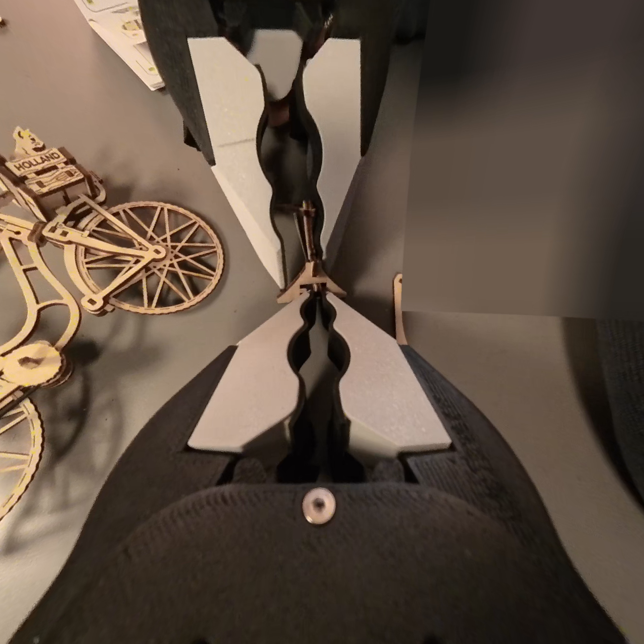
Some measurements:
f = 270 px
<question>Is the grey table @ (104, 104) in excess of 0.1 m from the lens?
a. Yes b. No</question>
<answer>a.</answer>
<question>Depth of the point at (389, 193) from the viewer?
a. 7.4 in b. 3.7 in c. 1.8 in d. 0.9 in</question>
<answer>a.</answer>
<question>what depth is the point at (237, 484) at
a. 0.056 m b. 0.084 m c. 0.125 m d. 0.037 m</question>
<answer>a.</answer>
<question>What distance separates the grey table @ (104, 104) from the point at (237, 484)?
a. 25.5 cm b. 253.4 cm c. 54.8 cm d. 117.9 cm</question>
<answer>a.</answer>
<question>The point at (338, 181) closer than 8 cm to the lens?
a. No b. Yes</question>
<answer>a.</answer>
